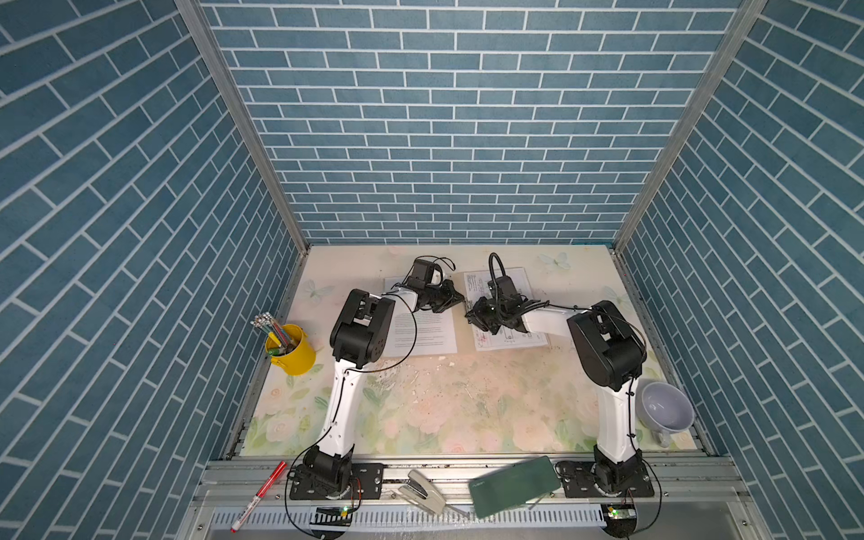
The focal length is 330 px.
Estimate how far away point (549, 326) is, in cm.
68.9
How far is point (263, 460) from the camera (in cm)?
79.4
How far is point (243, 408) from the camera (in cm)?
90.5
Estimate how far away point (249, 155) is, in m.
0.955
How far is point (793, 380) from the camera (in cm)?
63.9
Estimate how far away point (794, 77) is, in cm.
64.0
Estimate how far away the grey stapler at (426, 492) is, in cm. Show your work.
Edges: (407, 481), (446, 504)
Real size ≈ 9.6 cm
Apparent size = √((446 − 407)² + (504 − 481)²) = 45 px
Distance = focal length × real size / apparent size = 330 × 9.6 / 45 = 70.4 cm
